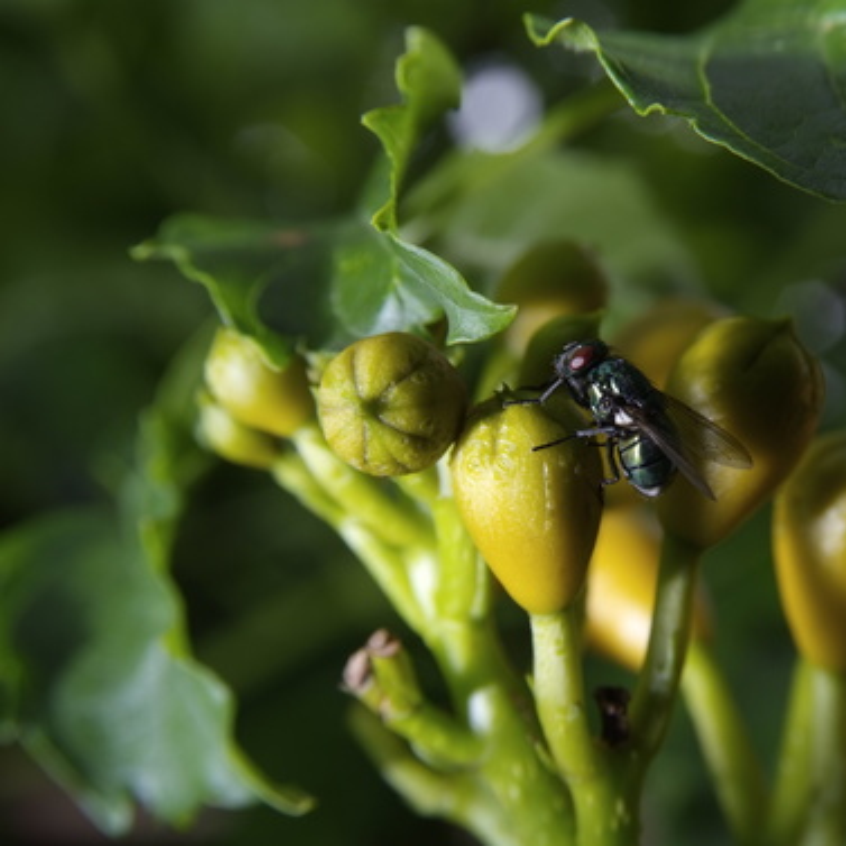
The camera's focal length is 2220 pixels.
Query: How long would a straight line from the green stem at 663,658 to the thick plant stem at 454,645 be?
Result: 1 cm
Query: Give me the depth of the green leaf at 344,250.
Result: 10 cm
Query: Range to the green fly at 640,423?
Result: 9 cm
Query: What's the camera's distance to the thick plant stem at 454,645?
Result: 9 cm
